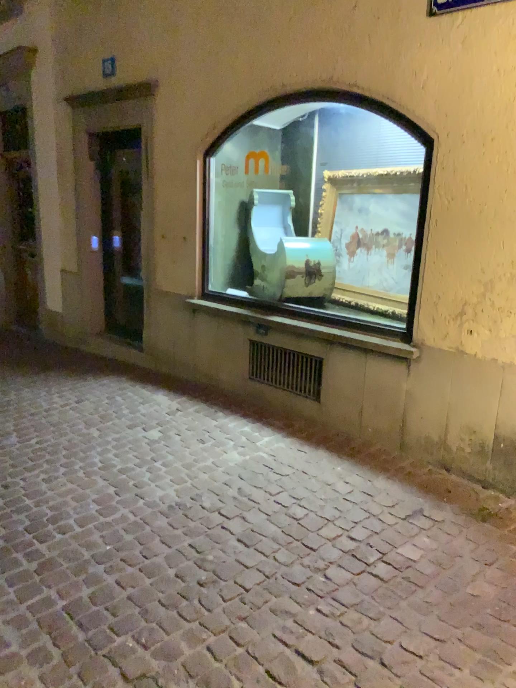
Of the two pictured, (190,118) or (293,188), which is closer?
(190,118)

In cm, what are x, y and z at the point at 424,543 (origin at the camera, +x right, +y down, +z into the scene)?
(72, 89, 247)

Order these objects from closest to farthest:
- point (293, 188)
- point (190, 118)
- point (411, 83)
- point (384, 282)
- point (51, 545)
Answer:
1. point (51, 545)
2. point (411, 83)
3. point (384, 282)
4. point (190, 118)
5. point (293, 188)

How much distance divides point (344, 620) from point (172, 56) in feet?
13.2

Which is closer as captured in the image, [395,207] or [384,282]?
[395,207]

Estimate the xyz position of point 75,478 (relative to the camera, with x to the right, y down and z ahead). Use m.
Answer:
(-0.96, 0.75, 3.03)

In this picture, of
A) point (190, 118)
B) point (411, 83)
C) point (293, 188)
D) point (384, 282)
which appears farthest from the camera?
point (293, 188)

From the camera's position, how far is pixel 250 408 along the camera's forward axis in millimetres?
4004

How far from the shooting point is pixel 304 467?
10.4 ft

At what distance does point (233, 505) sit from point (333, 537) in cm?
53

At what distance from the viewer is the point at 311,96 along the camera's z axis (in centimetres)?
351

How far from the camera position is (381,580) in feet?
7.27

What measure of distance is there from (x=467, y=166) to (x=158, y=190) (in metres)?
2.58

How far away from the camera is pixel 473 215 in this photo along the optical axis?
114 inches

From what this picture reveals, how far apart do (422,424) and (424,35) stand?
209 cm

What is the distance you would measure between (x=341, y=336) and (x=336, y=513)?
1216mm

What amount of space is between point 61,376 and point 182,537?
275cm

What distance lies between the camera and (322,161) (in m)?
4.80

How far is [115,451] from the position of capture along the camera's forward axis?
3354 mm

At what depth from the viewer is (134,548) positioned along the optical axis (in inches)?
95.4

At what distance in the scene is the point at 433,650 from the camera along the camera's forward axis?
1.87m

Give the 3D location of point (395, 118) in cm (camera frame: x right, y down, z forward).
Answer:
(76, -120, 314)

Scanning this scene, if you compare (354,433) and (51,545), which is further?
(354,433)
